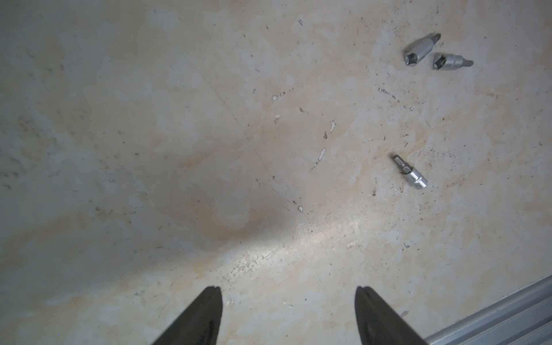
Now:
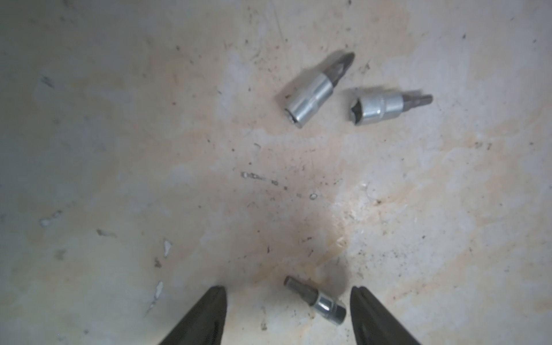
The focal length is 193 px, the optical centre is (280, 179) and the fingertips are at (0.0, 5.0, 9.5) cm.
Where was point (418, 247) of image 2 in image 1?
[461, 152]
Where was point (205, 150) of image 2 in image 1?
[363, 71]
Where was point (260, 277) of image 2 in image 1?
[377, 155]
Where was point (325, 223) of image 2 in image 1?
[415, 127]
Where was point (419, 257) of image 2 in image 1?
[461, 159]
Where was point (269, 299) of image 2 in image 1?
[380, 172]
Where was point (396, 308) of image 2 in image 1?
[448, 194]
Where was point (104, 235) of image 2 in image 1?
[302, 111]
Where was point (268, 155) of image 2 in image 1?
[393, 80]
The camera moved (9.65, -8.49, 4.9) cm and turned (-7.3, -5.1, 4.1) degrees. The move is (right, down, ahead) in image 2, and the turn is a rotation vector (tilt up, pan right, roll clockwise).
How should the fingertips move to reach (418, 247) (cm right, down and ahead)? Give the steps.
In image 1: (461, 152)
Lens distortion: small
Without the rotation = (461, 152) rotated by (7.3, 5.1, -4.1) degrees = (500, 107)
Disparity in y = 107 - 247 = -140 px
Pixels from centre = 107 - 179 = -72 px
Depth = (focal length × move down - pixels from centre × move ahead) / disparity = (193 × (-8.49) - (-72) × 4.9) / (-140) = (-1638.57 - (-352.8)) / (-140) = -1285.77 / (-140) = 9.2 cm
Right of the camera = (x - centre x) × depth / focal length = (418 - 280) × 9.2 / 193 = 6.6 cm
Down from the camera = (y - centre y) × depth / focal length = (247 - 179) × 9.2 / 193 = 3.2 cm
Offset = (right, down, depth) - fingertips = (6.6, 3.2, 9.2) - (0.0, 5.0, 9.5) = (6.6, -1.8, -0.3) cm
Between the fingers? no
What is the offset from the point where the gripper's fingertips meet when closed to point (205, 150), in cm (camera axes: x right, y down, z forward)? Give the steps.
In image 1: (363, 71)
Lens distortion: small
Without the rotation = (363, 71) rotated by (7.3, 5.1, -4.1) degrees = (383, 23)
Disparity in x = 383 - 205 = 178 px
Pixels from centre = 383 - 280 = 103 px
Depth = (focal length × move right - pixels from centre × move ahead) / disparity = (193 × 9.65 - 103 × 4.9) / 178 = (1862.45 - 504.7) / 178 = 1357.75 / 178 = 7.6 cm
Right of the camera = (x - centre x) × depth / focal length = (205 - 280) × 7.6 / 193 = -3.0 cm
Down from the camera = (y - centre y) × depth / focal length = (150 - 179) × 7.6 / 193 = -1.1 cm
Offset = (right, down, depth) - fingertips = (-3.0, -1.1, 7.6) - (0.0, 5.0, 9.5) = (-3.0, -6.1, -1.9) cm
Between the fingers? no
